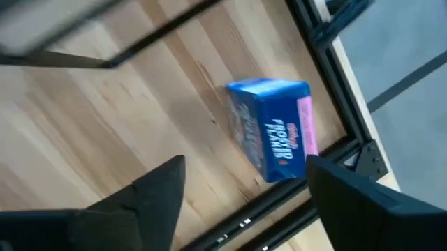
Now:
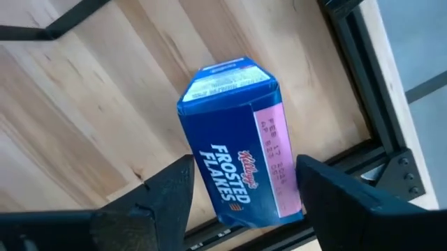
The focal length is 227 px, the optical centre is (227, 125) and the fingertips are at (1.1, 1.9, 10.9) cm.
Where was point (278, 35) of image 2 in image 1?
[279, 63]
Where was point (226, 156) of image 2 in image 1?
[281, 126]
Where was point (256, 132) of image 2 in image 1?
[297, 111]
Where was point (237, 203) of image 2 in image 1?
[284, 159]
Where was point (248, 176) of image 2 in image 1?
[292, 140]
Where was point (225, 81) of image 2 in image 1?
[273, 85]
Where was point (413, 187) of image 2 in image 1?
[379, 168]
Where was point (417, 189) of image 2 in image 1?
[382, 170]
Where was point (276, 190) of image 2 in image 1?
[307, 150]
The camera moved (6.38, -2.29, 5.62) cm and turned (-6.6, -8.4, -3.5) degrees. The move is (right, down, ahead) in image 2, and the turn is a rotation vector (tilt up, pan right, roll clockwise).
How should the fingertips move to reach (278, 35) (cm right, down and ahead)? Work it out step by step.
Same point in image 1: (279, 63)
Lens distortion: small
Without the rotation = (279, 63) rotated by (6.6, 8.4, 3.5) degrees = (323, 35)
Shift in x = 323 - 278 = 45 px
Pixels from centre = 323 - 227 = 96 px
Depth = (focal length × move right - pixels from centre × move ahead) / shift = (227 × 6.38 - 96 × 5.62) / 45 = (1448.26 - 539.52) / 45 = 908.74 / 45 = 20.2 cm
Right of the camera = (x - centre x) × depth / focal length = (278 - 227) × 20.2 / 227 = 4.5 cm
Down from the camera = (y - centre y) × depth / focal length = (35 - 125) × 20.2 / 227 = -8.0 cm
From the fingertips = (right, down, depth) - fingertips = (4.5, -8.0, 20.2) - (1.1, 1.9, 10.9) = (3.4, -9.9, 9.3) cm
Would closing now pinch that exact spot? no
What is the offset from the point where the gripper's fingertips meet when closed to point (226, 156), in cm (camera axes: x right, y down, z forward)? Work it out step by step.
Same point in image 1: (281, 126)
Lens distortion: small
Without the rotation = (281, 126) rotated by (6.6, 8.4, 3.5) degrees = (319, 104)
Shift in x = 319 - 226 = 93 px
Pixels from centre = 319 - 227 = 92 px
Depth = (focal length × move right - pixels from centre × move ahead) / shift = (227 × 6.38 - 92 × 5.62) / 93 = (1448.26 - 517.04) / 93 = 931.22 / 93 = 10.0 cm
Right of the camera = (x - centre x) × depth / focal length = (226 - 227) × 10.0 / 227 = 0.0 cm
Down from the camera = (y - centre y) × depth / focal length = (156 - 125) × 10.0 / 227 = 1.4 cm
From the fingertips = (right, down, depth) - fingertips = (0.0, 1.4, 10.0) - (1.1, 1.9, 10.9) = (-1.1, -0.5, -0.9) cm
Would closing now pinch that exact spot? yes
